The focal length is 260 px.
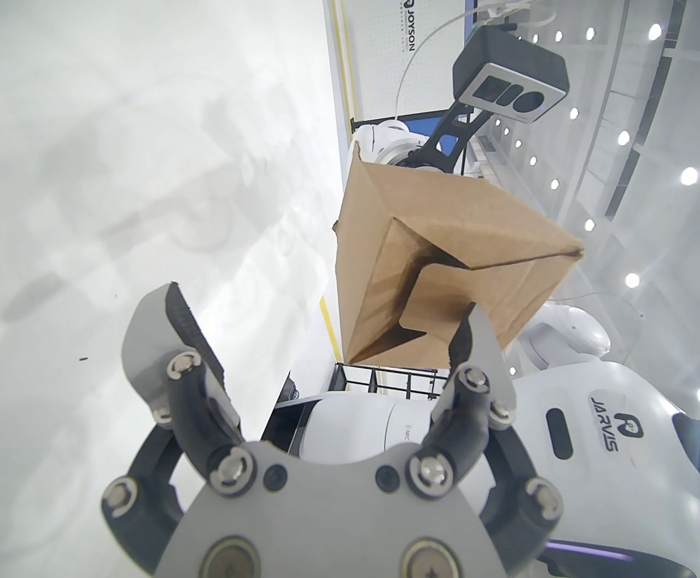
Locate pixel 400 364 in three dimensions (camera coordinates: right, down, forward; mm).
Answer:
(34, 37, 136)

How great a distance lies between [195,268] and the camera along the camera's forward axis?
238 mm

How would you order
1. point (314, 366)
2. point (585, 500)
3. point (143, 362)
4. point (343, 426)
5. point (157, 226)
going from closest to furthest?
point (143, 362) → point (157, 226) → point (585, 500) → point (343, 426) → point (314, 366)

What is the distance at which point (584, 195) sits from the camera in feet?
12.383

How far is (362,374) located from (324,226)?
100.18 inches

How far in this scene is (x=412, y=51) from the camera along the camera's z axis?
217.1 centimetres

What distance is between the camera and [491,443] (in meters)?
0.076

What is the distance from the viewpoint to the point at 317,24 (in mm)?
438

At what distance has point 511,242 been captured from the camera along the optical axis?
95mm

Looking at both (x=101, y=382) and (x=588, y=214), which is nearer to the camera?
(x=101, y=382)

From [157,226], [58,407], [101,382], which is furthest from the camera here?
[157,226]

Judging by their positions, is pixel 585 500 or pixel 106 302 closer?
pixel 106 302

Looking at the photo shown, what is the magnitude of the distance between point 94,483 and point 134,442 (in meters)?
0.034

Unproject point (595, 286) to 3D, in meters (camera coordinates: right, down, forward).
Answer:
(3.835, -0.102, 3.625)

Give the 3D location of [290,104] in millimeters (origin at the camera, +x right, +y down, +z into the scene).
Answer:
(-66, -279, 378)

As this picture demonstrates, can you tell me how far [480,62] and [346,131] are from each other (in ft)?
9.426

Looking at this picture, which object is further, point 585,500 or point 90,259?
point 585,500

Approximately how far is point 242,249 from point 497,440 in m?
0.292

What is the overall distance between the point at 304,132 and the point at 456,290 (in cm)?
43.1

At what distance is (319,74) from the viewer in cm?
47.1

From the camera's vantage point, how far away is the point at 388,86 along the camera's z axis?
241.5 cm

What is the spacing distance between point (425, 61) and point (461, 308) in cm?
299.3

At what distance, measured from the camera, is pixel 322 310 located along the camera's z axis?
225.0cm
